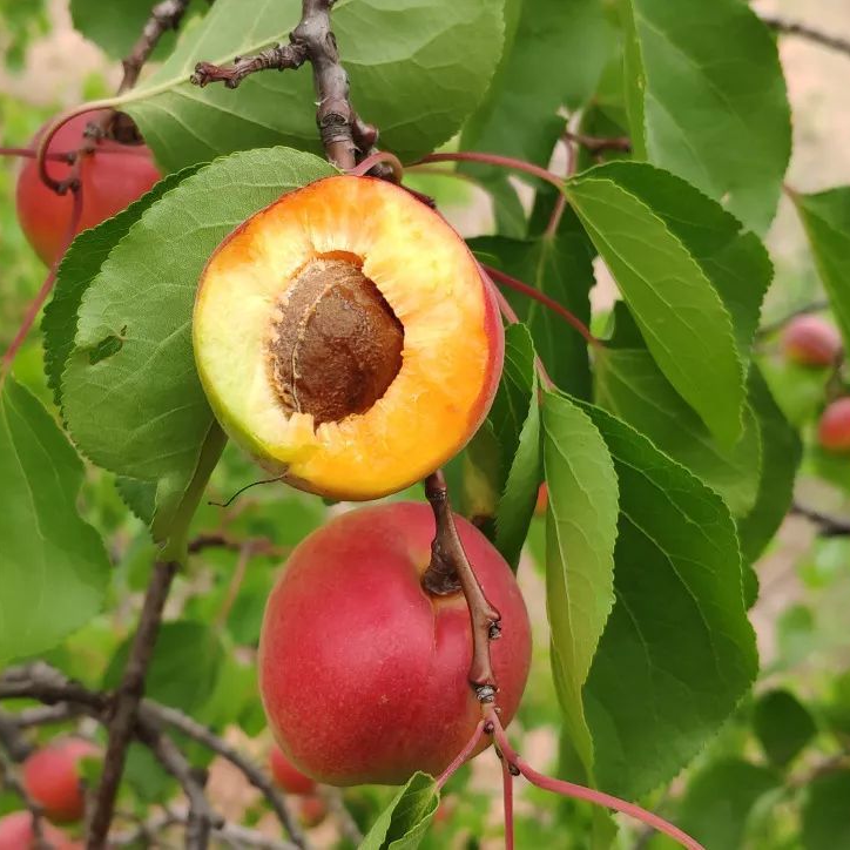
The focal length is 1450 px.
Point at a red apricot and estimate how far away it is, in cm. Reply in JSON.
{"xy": [383, 649], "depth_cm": 23.8}
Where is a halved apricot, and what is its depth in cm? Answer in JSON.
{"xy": [348, 339], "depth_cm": 21.1}
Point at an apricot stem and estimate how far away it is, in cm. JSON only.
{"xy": [463, 580], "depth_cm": 22.5}
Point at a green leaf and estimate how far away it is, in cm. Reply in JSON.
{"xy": [666, 620], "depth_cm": 25.1}
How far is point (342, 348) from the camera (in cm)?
21.1
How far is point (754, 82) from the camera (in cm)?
28.3
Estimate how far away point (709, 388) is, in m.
0.25
